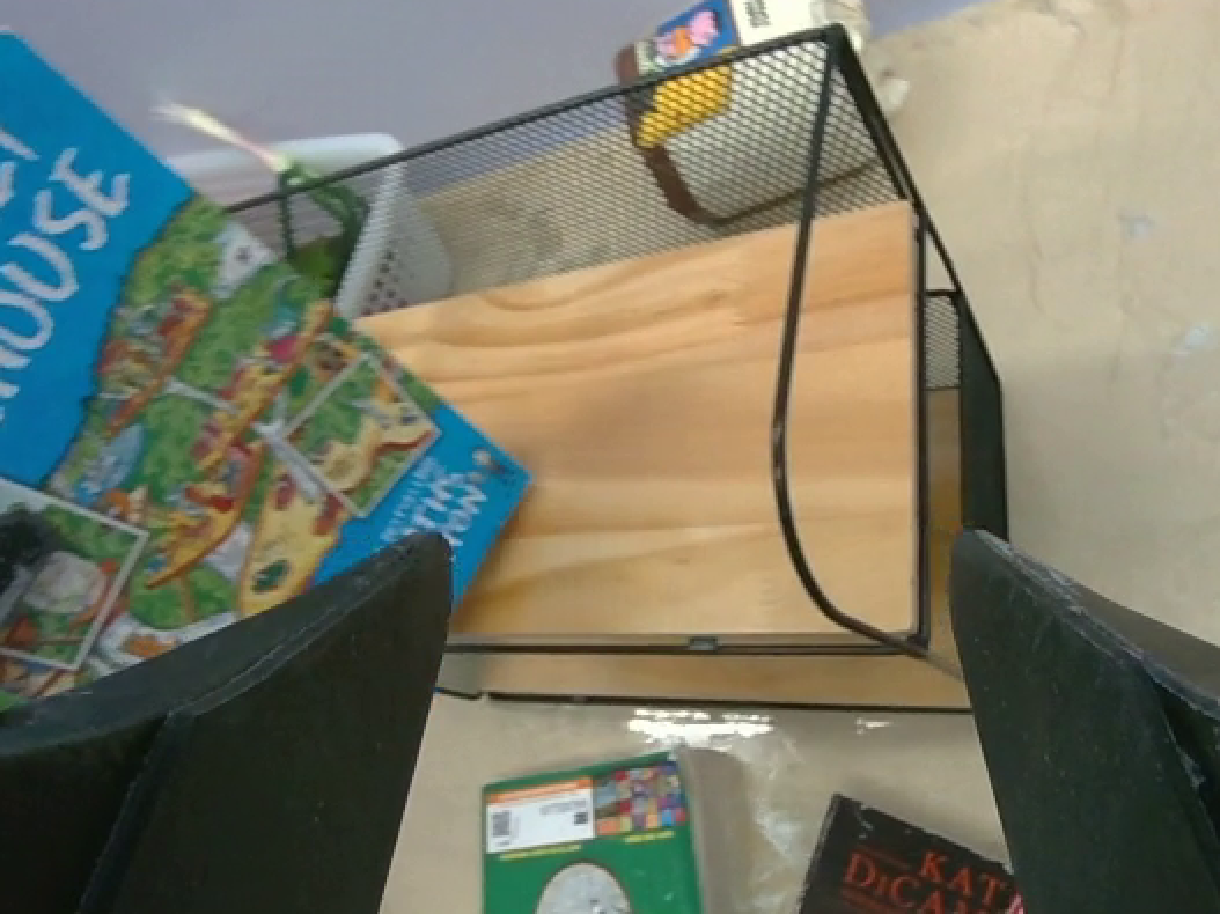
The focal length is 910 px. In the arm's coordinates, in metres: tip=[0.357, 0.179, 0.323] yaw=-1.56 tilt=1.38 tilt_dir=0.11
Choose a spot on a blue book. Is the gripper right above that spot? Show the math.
Blue book: pixel (158, 392)
Spot straight below the gripper: (1032, 770)
Error right in the image: about -0.156 m
Error up in the image: about 0.069 m
Image right, in the arm's axes = (cos(yaw), sin(yaw)) = (cos(-1.56), sin(-1.56)) = (0.011, -1.000)
Image up, in the arm's axes = (-sin(yaw), cos(yaw)) = (1.000, 0.011)
Move = error right * image right + error up * image up = -0.156 * (0.011, -1.000) + 0.069 * (1.000, 0.011) = (0.067, 0.157) m
New position = tip + move = (0.357, 0.179) + (0.067, 0.157) = (0.424, 0.336) m
Length of the move = sqrt(0.067^2 + 0.157^2) = 0.171 m
Lined up (within 0.02 m)? 0.171 >= 0.02, so no
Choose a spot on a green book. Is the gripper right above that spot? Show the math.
Green book: pixel (596, 896)
Spot straight below the gripper: (1032, 770)
Error right in the image: about -0.202 m
Error up in the image: about -0.047 m
Image right, in the arm's axes = (cos(yaw), sin(yaw)) = (cos(-1.56), sin(-1.56)) = (0.011, -1.000)
Image up, in the arm's axes = (-sin(yaw), cos(yaw)) = (1.000, 0.011)
Move = error right * image right + error up * image up = -0.202 * (0.011, -1.000) + (-0.047) * (1.000, 0.011) = (-0.049, 0.201) m
New position = tip + move = (0.357, 0.179) + (-0.049, 0.201) = (0.308, 0.380) m
Length of the move = sqrt((-0.049)^2 + 0.201^2) = 0.207 m
Lined up (within 0.02 m)? 0.207 >= 0.02, so no
